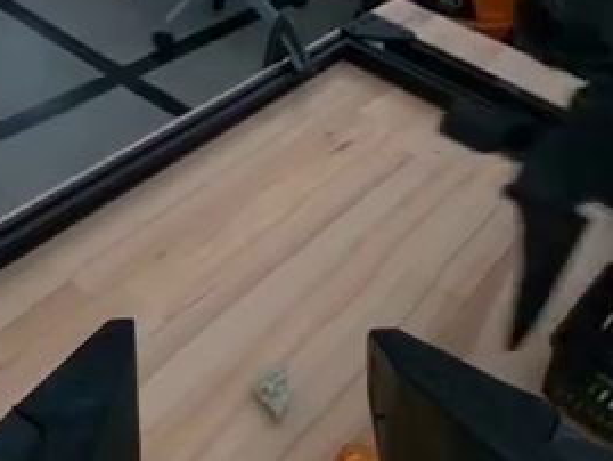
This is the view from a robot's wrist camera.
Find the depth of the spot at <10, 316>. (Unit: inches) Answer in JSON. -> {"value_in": 18.1}
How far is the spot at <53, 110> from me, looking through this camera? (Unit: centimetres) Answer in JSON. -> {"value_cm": 204.5}
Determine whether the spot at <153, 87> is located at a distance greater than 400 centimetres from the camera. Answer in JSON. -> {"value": false}
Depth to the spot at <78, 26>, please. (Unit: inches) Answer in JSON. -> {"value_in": 95.2}
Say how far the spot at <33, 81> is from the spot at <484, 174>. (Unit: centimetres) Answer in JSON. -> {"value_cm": 179.5}
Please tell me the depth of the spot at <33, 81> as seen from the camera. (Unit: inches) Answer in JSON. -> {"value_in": 84.3}
